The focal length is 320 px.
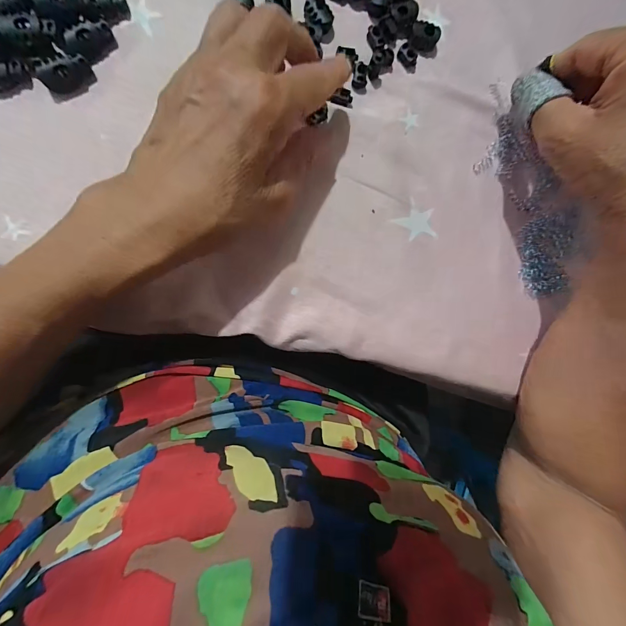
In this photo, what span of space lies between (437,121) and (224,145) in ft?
0.583

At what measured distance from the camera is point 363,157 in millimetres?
232

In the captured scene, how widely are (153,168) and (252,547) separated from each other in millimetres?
165

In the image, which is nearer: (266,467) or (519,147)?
(266,467)

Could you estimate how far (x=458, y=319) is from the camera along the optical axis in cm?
24.8

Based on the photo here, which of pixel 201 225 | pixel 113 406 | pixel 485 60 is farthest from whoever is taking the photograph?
pixel 485 60

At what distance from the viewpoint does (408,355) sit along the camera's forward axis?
0.780 feet

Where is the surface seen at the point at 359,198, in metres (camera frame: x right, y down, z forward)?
(0.034, -0.083, 0.232)

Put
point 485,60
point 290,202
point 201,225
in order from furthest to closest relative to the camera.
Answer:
point 485,60 > point 290,202 > point 201,225

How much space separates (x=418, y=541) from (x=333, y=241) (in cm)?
18.0

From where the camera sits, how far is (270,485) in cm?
14.5

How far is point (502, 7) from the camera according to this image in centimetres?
24.6

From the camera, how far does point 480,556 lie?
16.0cm

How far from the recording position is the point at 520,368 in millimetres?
260

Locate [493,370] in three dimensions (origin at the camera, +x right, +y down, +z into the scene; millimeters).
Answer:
(145, 46, 256)

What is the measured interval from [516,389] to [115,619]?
278mm

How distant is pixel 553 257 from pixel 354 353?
0.179m

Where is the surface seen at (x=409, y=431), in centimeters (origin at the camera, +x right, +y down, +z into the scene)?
(9.9, 12.1, 32.7)

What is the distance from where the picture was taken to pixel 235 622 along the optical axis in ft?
0.340

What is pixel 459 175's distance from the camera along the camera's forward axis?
9.75 inches

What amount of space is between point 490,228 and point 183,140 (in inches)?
8.91

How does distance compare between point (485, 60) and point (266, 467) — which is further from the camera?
point (485, 60)

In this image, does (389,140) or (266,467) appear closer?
(266,467)
